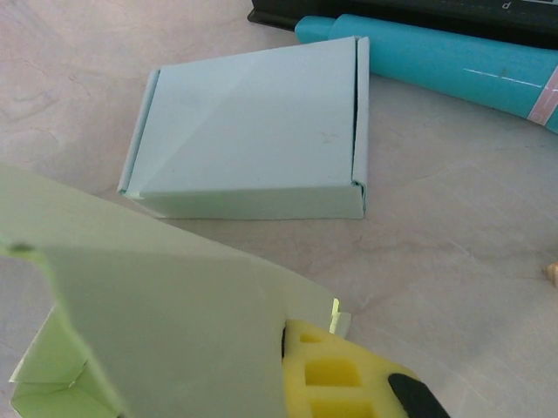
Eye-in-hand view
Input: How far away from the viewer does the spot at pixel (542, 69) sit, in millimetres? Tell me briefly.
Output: From the viewpoint of this photo, the spot at pixel (542, 69) is 171 mm away.
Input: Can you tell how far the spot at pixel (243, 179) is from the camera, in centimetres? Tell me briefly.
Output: The depth of the spot at pixel (243, 179) is 19.4 cm.
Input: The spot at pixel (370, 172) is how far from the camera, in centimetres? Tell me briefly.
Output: In camera coordinates, the spot at pixel (370, 172) has a depth of 21.8 cm.
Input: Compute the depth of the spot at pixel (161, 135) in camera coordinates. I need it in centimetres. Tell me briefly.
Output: Looking through the camera, the spot at pixel (161, 135) is about 22.6 cm away.
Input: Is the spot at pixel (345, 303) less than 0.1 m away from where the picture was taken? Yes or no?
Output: No
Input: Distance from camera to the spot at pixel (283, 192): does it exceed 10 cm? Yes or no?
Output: Yes
